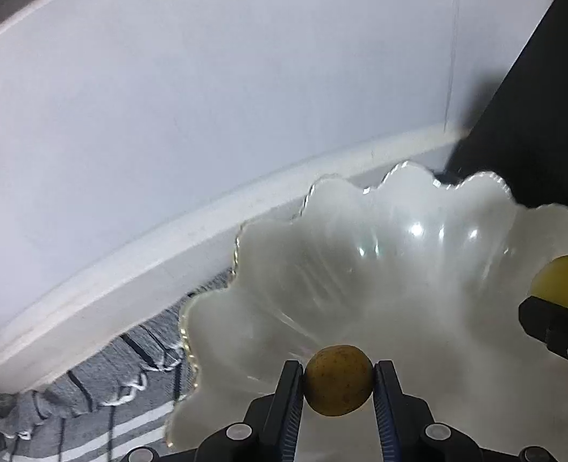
Does the small yellow-brown fruit at [339, 379] sit beyond the 0.073 metres mark from the camera?
[A] Yes
[B] No
Answer: [A] Yes
How far does the spot at [202, 313] lie from the point of view of this shot?
[A] 0.084 metres
[B] 0.316 metres
[C] 0.613 metres
[D] 0.163 metres
Answer: [D] 0.163 metres
What is the depth value of the white scalloped bowl at [396, 265]?
[A] 0.220 metres
[B] 0.144 metres
[C] 0.062 metres
[D] 0.094 metres
Answer: [A] 0.220 metres
What depth does the camera see the grey striped cloth at [73, 415] at?
[A] 0.110 metres
[B] 0.329 metres
[C] 0.190 metres
[D] 0.063 metres
Answer: [C] 0.190 metres
I need to know if the spot at [481, 400] is closer than 0.4 metres to the camera.
[A] Yes
[B] No
Answer: [A] Yes
From the camera, how far is the spot at [63, 237]?
[A] 0.095 metres
[B] 0.198 metres
Answer: [B] 0.198 metres
How far off is the white backsplash wall at [180, 82] from whoever took this picture?
[A] 0.182 metres
[B] 0.105 metres
Answer: [A] 0.182 metres
The small yellow-brown fruit at [339, 379] from the white backsplash wall at [180, 82], distance?
[A] 0.694 metres
[B] 0.356 metres
[C] 0.182 metres
Answer: [C] 0.182 metres
